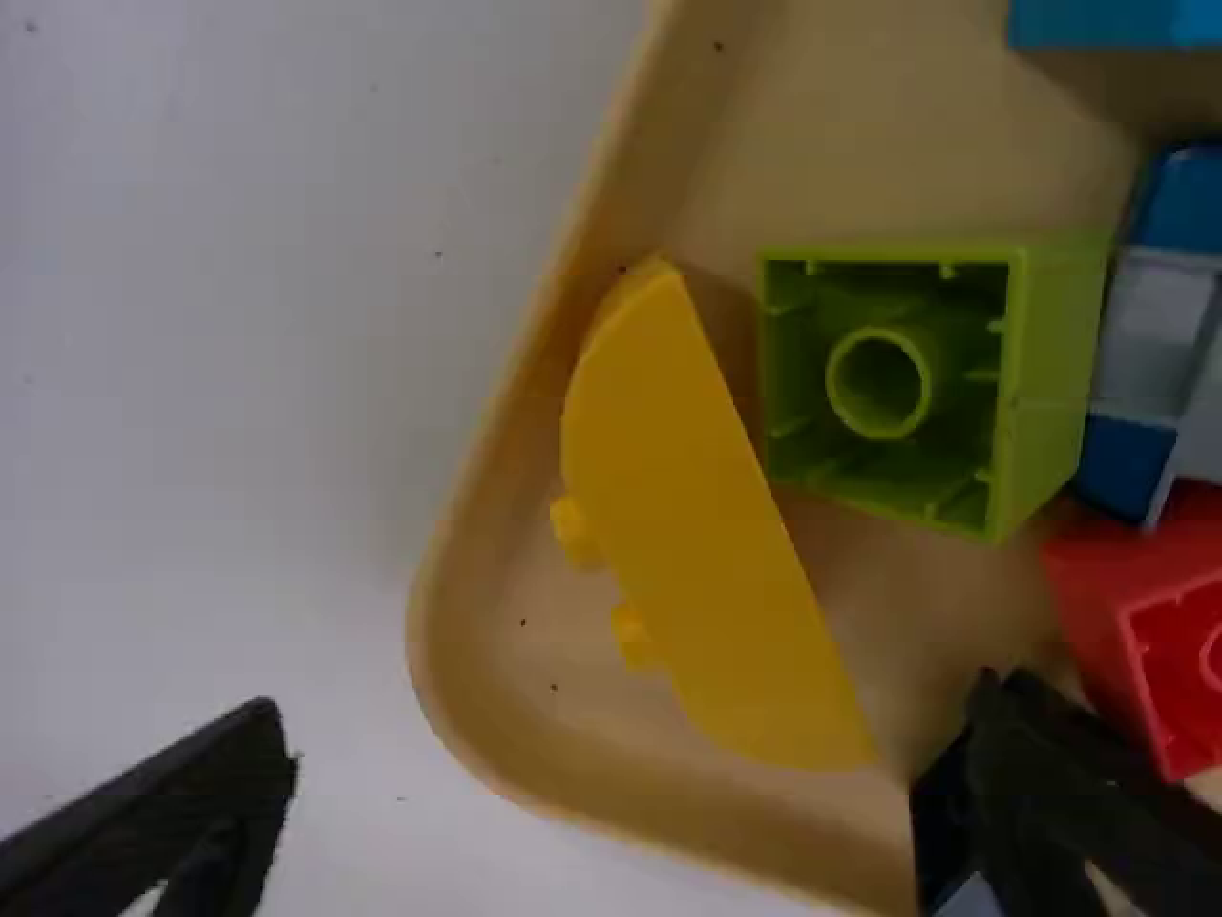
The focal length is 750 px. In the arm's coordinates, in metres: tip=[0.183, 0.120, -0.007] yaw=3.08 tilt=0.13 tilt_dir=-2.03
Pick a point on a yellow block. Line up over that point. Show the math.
Yellow block: at (707, 535)
Going straight down, the gripper lands at: (621, 621)
Offset right in the image ≈ 0.008 m
Offset up in the image ≈ 0.028 m
Image right, in the arm's axes = (cos(yaw), sin(yaw)) = (cos(3.08), sin(3.08)) = (-0.998, 0.062)
Image up, in the arm's axes = (-sin(yaw), cos(yaw)) = (-0.062, -0.998)
Move = offset right × image right + offset up × image up = 0.008 × (-0.998, 0.062) + 0.028 × (-0.062, -0.998) = (-0.010, -0.027) m
Target = tip + move = (0.183, 0.120) + (-0.010, -0.027) = (0.173, 0.093) m
Distance to move = √((-0.010)² + (-0.027)²) = 0.029 m
Lined up before the move (within 0.02 m)? 0.029 ≥ 0.02, so no
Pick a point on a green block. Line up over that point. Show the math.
Green block: at (1041, 383)
Going straight down, the gripper lands at: (621, 621)
Offset right in the image ≈ 0.045 m
Offset up in the image ≈ 0.045 m
Image right, in the arm's axes = (cos(yaw), sin(yaw)) = (cos(3.08), sin(3.08)) = (-0.998, 0.062)
Image up, in the arm's axes = (-sin(yaw), cos(yaw)) = (-0.062, -0.998)
Move = offset right × image right + offset up × image up = 0.045 × (-0.998, 0.062) + 0.045 × (-0.062, -0.998) = (-0.048, -0.042) m
Target = tip + move = (0.183, 0.120) + (-0.048, -0.042) = (0.135, 0.078) m
Distance to move = √((-0.048)² + (-0.042)²) = 0.064 m
Lined up before the move (within 0.02 m)? 0.064 ≥ 0.02, so no
